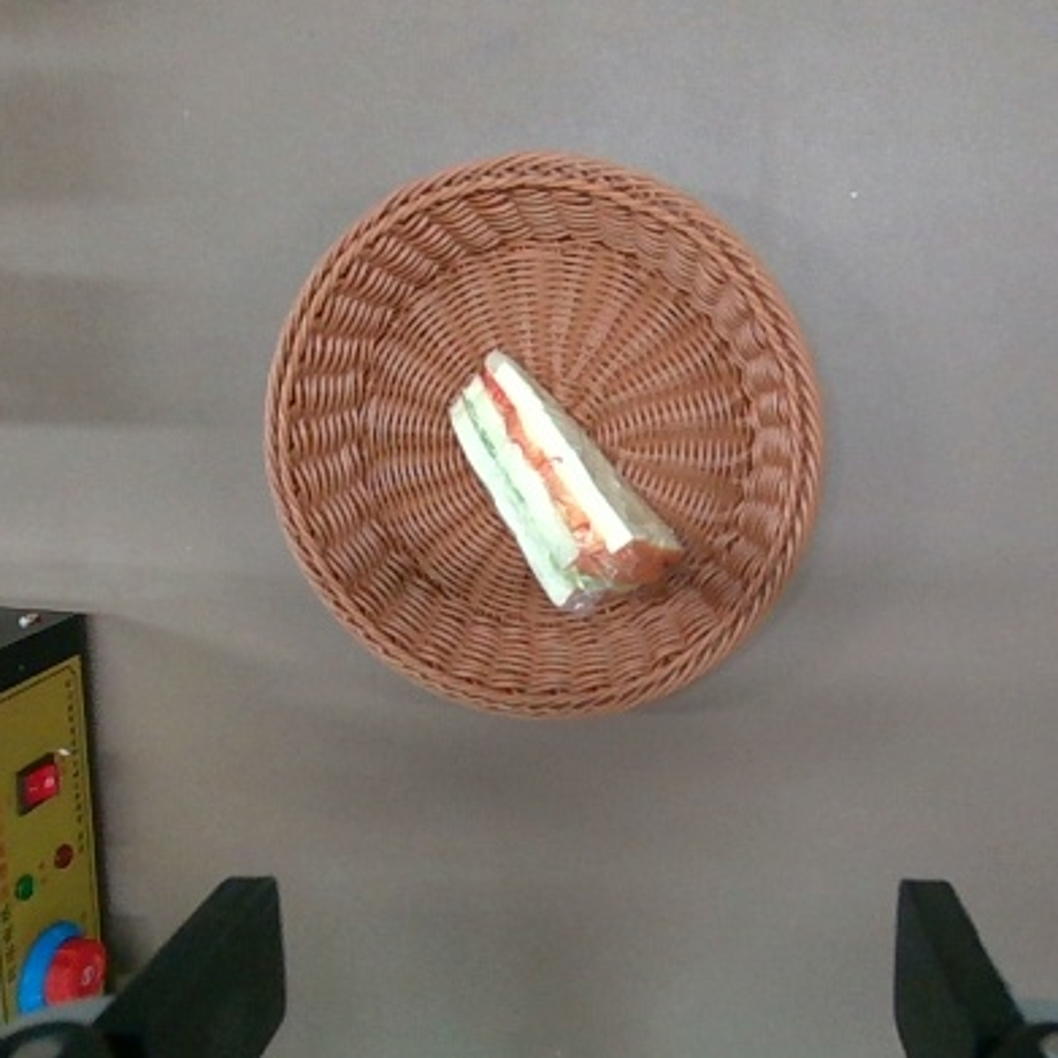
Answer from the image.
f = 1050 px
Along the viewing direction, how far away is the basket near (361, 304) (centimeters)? 56 cm
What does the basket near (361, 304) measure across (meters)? 0.29 m
